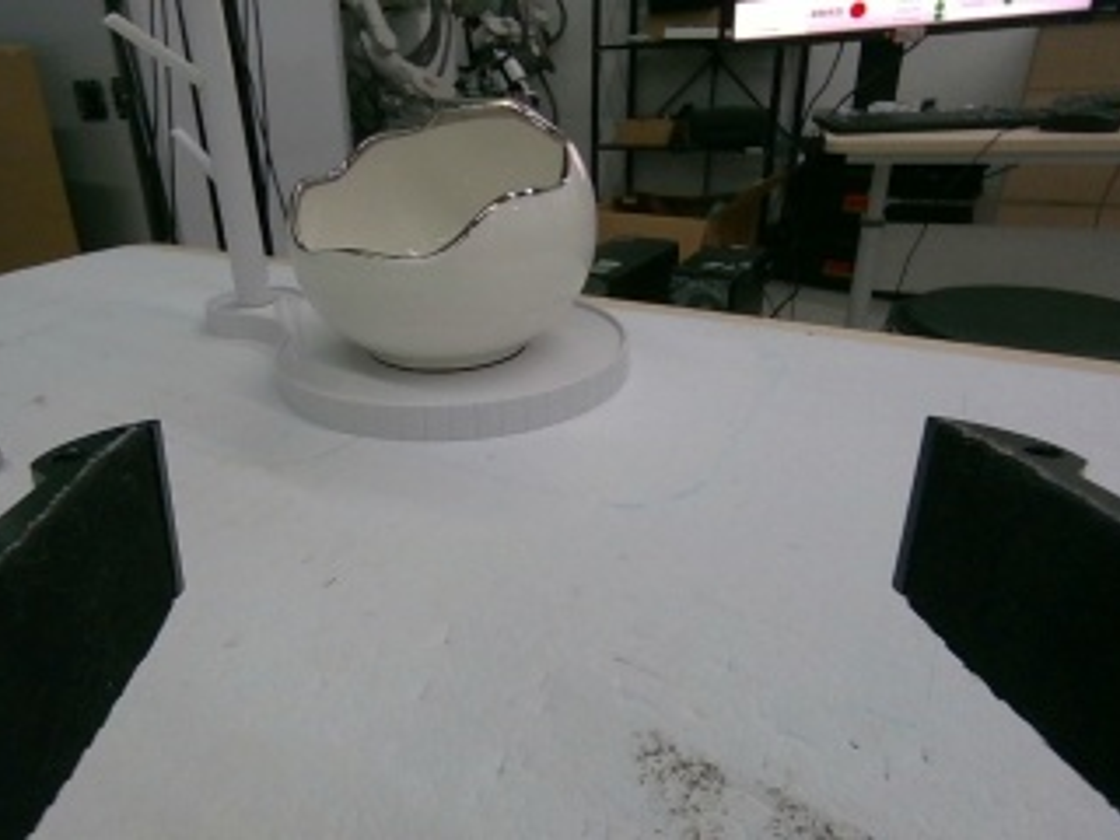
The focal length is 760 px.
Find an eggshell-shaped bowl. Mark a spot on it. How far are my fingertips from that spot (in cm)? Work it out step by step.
Where the fingertips would meet: at (513, 463), depth ≈ 11.2 cm
Eggshell-shaped bowl: at (397, 232), depth ≈ 36.6 cm
Ahead = object depth - fingertip depth = 36.6 - 11.2 = 25.4 cm
Right of the fingertips ≈ -3.6 cm
Down from the fingertips ≈ -9.6 cm
Straight-line distance = sqrt(ahead^2 + right^2 + down^2) = sqrt(25.4^2 + (-3.6)^2 + (-9.6)^2) = 27.4 cm
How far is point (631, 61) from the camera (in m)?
2.89
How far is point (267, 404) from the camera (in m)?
0.34
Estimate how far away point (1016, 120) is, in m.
1.20
